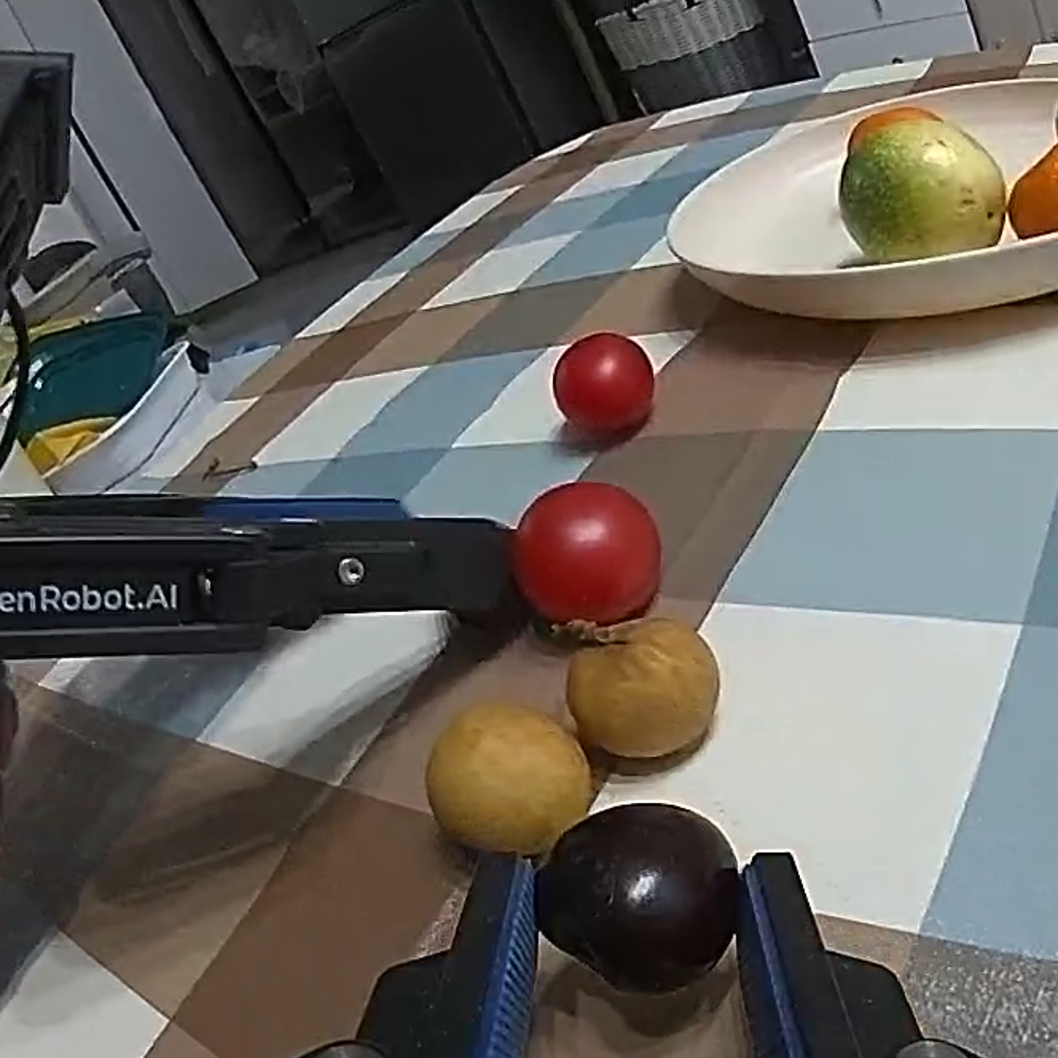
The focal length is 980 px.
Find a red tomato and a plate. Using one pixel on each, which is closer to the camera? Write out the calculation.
Red tomato: pixel (582, 553), depth ~ 19.5 cm
Plate: pixel (759, 230), depth ~ 34.2 cm
Comparison: 19.5 < 34.2
Answer: red tomato
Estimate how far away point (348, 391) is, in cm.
40.6
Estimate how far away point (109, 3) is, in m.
2.28
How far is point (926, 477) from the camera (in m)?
0.21
